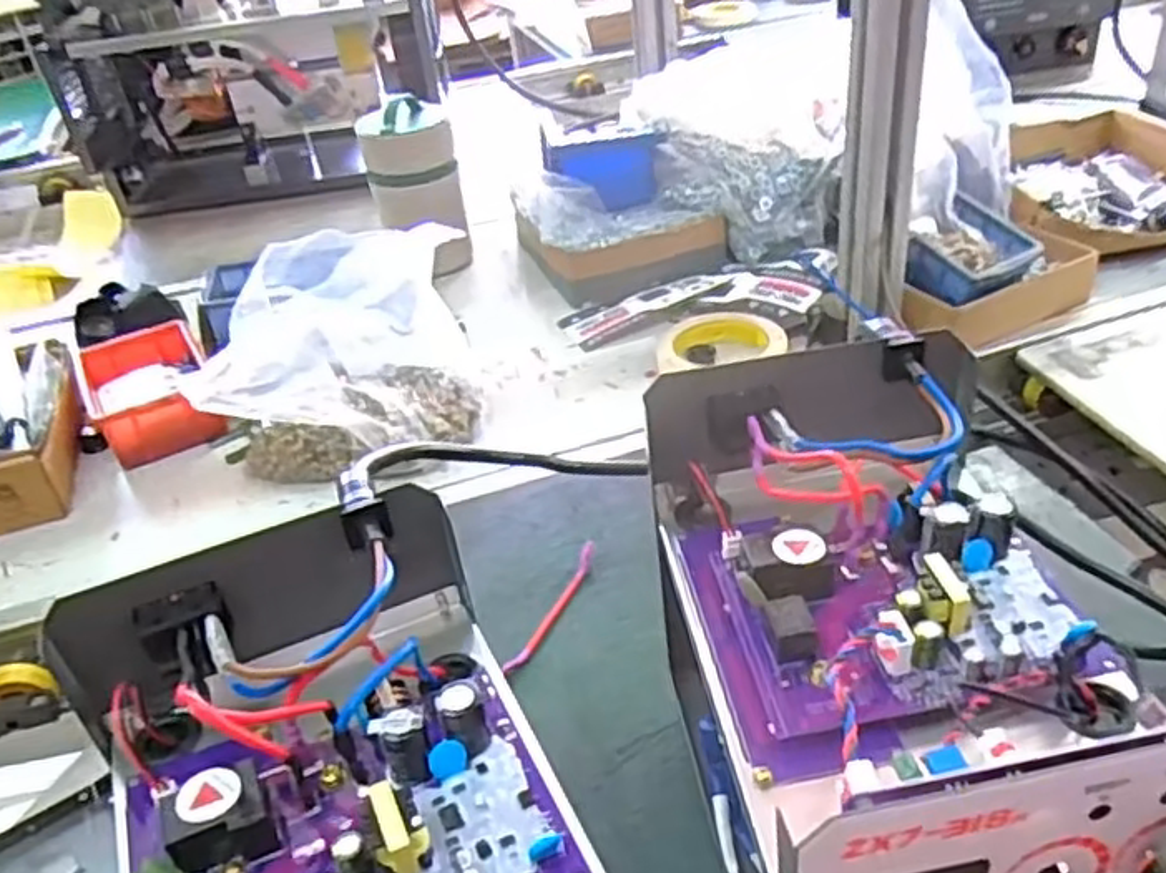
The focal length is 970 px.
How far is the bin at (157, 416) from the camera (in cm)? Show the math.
Edge pixels: (127, 334), (170, 456)
True span ≈ 11.3 cm
Span in pixels = sqrt((170 - 127)^2 + (456 - 334)^2) = 129 px
Depth = focal length * true span / span in pixels = 970 * 11.3 / 129 = 85.0 cm
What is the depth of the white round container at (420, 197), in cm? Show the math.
Edge pixels: (393, 94), (439, 278)
True span ≈ 19.6 cm
Span in pixels = sqrt((439 - 393)^2 + (278 - 94)^2) = 190 px
Depth = focal length * true span / span in pixels = 970 * 19.6 / 190 = 100.1 cm
